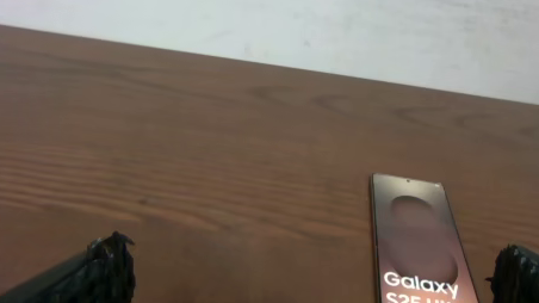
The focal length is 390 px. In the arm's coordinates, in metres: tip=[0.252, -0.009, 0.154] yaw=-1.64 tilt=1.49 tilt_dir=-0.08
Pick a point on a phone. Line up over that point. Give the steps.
Phone: at (423, 251)
Going straight down, the gripper lands: below the picture
Offset right in the picture ≈ 0.121 m
Offset up in the picture ≈ 0.163 m
Picture right, in the arm's axes = (cos(yaw), sin(yaw)) = (cos(-1.64), sin(-1.64)) = (-0.069, -0.998)
Picture up, in the arm's axes = (-sin(yaw), cos(yaw)) = (0.998, -0.069)
Move = offset right × picture right + offset up × picture up = 0.121 × (-0.069, -0.998) + 0.163 × (0.998, -0.069) = (0.154, -0.132) m
Target = tip + move = (0.252, -0.009) + (0.154, -0.132) = (0.406, -0.141) m
Distance to move = √(0.154² + (-0.132)²) = 0.203 m
Lined up already (within 0.02 m)? 0.203 ≥ 0.02, so no
